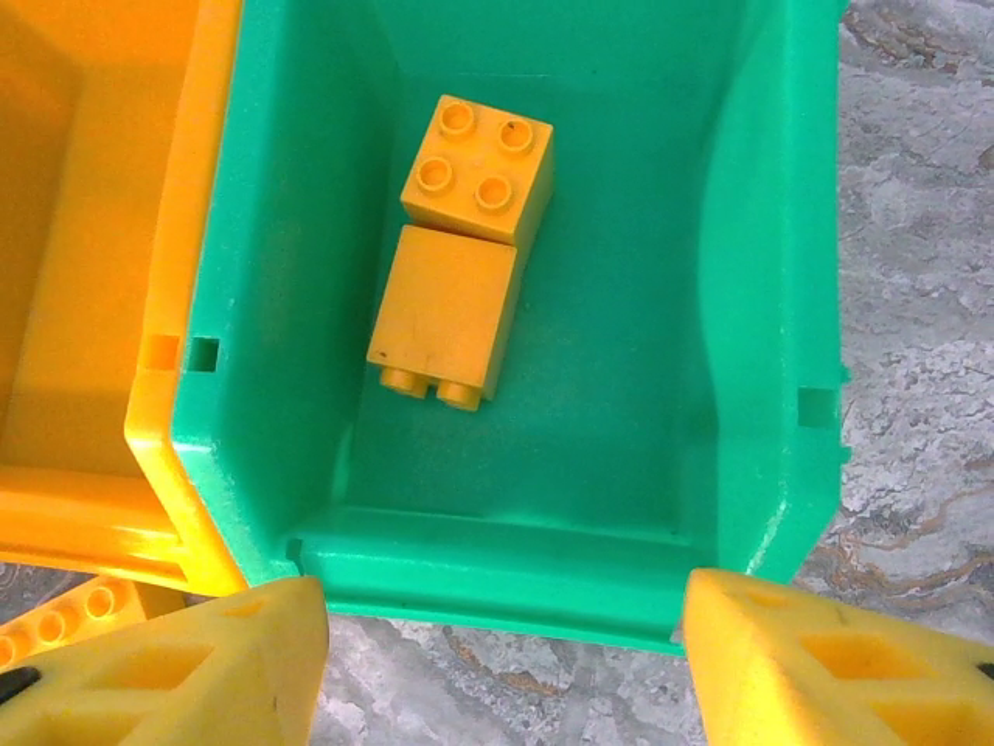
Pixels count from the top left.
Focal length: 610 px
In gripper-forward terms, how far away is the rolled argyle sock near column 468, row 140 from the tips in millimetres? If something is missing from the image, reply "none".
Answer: none
Can you tell how far the green bin near column 514, row 560 is from the camera in millimetres? If something is missing from the image, reply "none".
Answer: 138 mm
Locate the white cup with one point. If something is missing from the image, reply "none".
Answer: none
